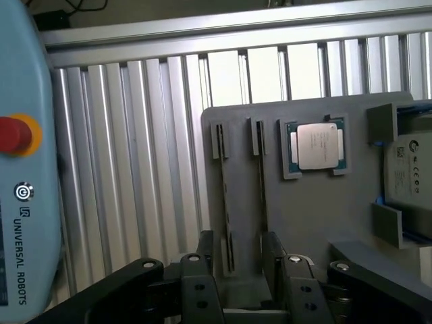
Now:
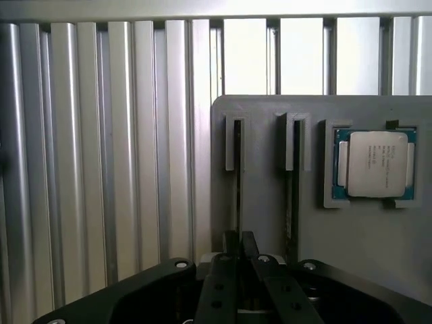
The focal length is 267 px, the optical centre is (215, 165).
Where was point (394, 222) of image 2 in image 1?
[336, 185]
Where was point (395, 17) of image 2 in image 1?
[327, 42]
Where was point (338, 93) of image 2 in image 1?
[291, 98]
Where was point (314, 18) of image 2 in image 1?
[271, 47]
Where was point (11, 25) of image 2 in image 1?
[61, 69]
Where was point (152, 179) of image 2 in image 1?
[166, 168]
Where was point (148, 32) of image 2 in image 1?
[155, 67]
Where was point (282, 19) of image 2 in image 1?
[249, 50]
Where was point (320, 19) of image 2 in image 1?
[275, 47]
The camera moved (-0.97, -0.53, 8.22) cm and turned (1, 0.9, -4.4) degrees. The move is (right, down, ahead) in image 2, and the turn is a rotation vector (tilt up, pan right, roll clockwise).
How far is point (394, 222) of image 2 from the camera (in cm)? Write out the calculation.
Same point in image 1: (336, 185)
Lens distortion: small
Corrected for the turn = (336, 185) rotated by (-1, -0.9, 4.4) degrees = (329, 199)
Parallax in x = 329 − 394 = -65 px
Pixels from centre = 329 − 215 = 114 px
Depth = (focal length × move right − pixels from centre × move ahead) ÷ parallax = (267 × (-0.97) − 114 × 8.22) ÷ (-65) = (-258.99 − 937.08) ÷ (-65) = -1196.07 ÷ (-65) = 18.4 cm
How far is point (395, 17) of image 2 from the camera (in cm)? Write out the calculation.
Same point in image 1: (327, 42)
Lens distortion: small
Corrected for the turn = (327, 42) rotated by (-1, -0.9, 4.4) degrees = (330, 57)
Parallax in x = 330 − 395 = -65 px
Pixels from centre = 330 − 215 = 115 px
Depth = (focal length × move right − pixels from centre × move ahead) ÷ parallax = (267 × (-0.97) − 115 × 8.22) ÷ (-65) = (-258.99 − 945.3) ÷ (-65) = -1204.29 ÷ (-65) = 18.5 cm
